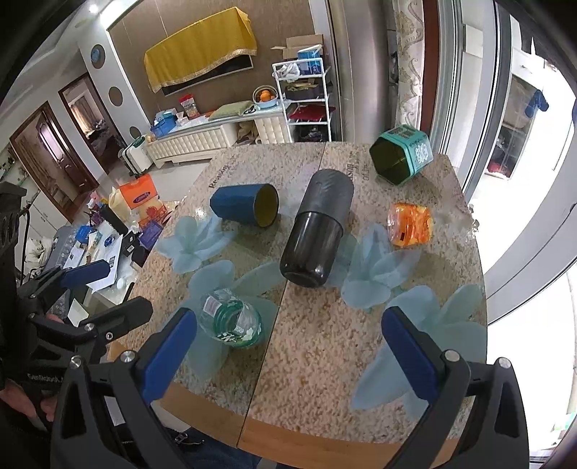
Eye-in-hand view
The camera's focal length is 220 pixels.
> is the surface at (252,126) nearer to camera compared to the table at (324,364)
No
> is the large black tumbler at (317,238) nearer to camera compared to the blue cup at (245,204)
Yes
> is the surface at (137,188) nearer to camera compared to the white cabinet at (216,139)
Yes
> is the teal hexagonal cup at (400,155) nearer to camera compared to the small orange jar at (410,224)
No
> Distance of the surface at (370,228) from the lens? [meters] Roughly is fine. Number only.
0.35
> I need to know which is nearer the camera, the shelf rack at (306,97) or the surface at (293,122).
shelf rack at (306,97)
